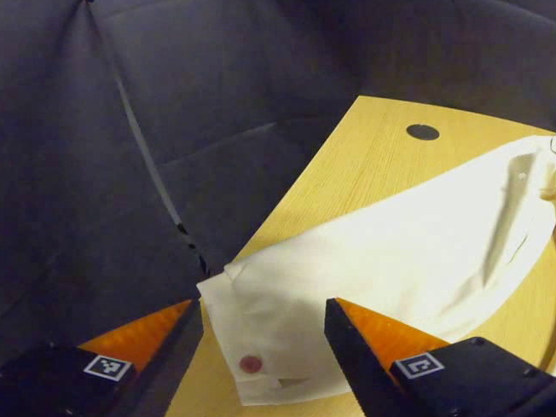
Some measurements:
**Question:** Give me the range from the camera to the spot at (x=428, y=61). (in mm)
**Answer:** around 363 mm

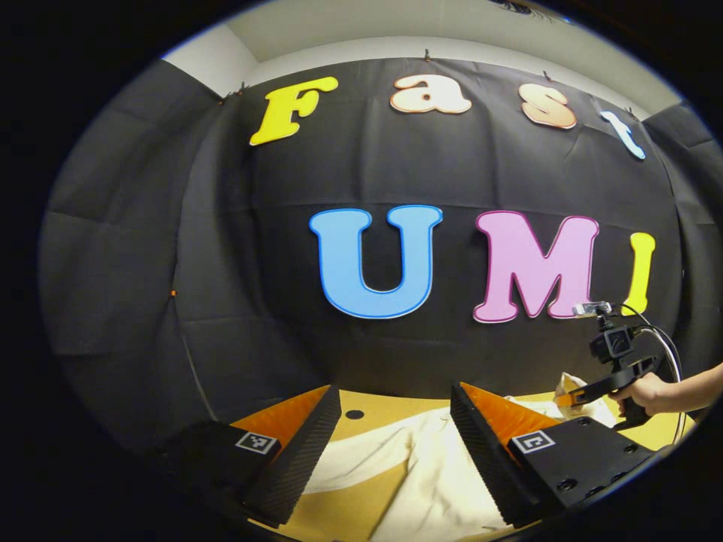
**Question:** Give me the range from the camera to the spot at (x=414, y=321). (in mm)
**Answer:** around 598 mm

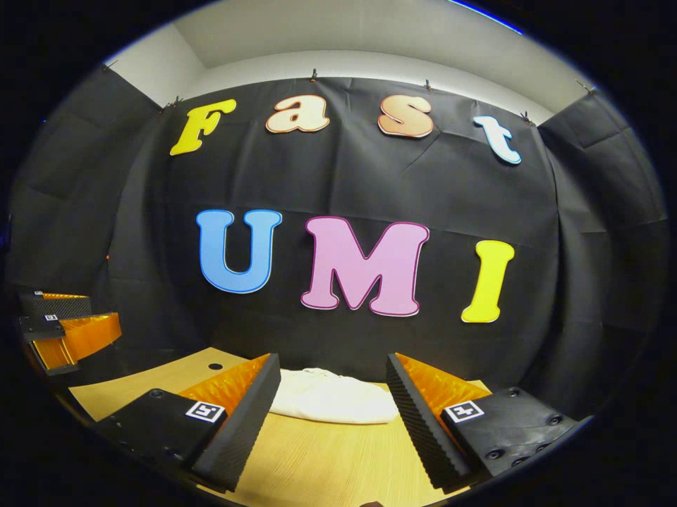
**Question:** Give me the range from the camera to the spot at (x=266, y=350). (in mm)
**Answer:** around 739 mm

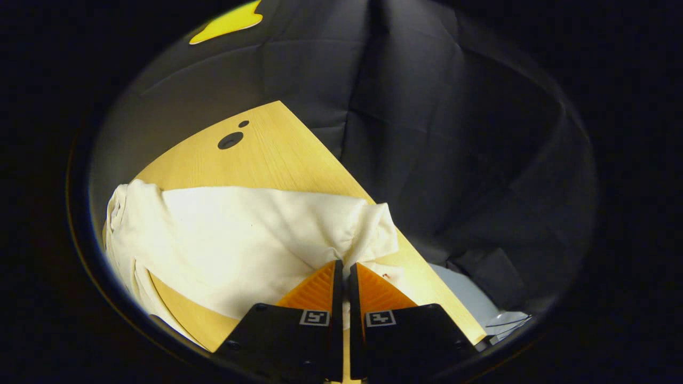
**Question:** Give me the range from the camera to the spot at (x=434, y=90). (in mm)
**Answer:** around 368 mm

